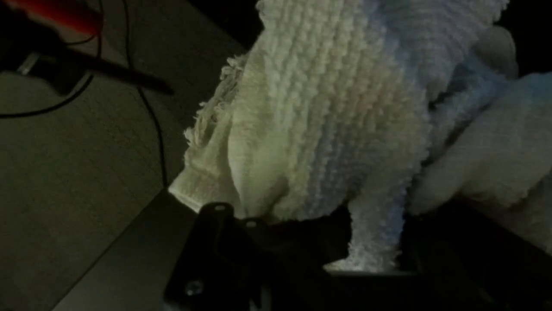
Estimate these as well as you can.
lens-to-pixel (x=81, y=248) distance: 1.160 meters
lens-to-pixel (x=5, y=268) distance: 1.245 meters
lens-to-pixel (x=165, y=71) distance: 1.020 meters
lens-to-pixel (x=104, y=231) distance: 1.130 meters
